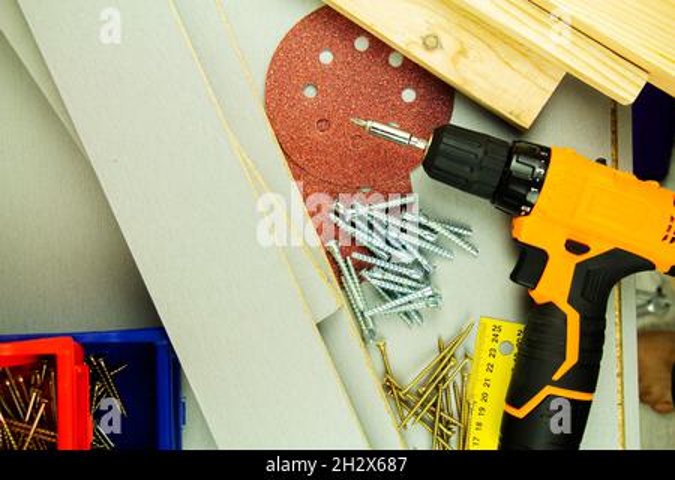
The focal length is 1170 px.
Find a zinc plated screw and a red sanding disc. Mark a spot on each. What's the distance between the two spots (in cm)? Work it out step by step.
Zinc plated screw: pixel (351, 290), depth ≈ 75.8 cm
Red sanding disc: pixel (345, 92), depth ≈ 76.3 cm
Offset across the image ≈ 12.9 cm
Depth offset = 76.3 - 75.8 = 0.5 cm
Distance = sqrt(offset across the image^2 + depth offset^2) = sqrt(12.9^2 + 0.5^2) = 12.9 cm
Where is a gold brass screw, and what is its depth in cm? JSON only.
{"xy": [389, 375], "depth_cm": 75.9}
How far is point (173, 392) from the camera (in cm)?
75.0
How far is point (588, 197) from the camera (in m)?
0.703
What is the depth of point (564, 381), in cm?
72.1
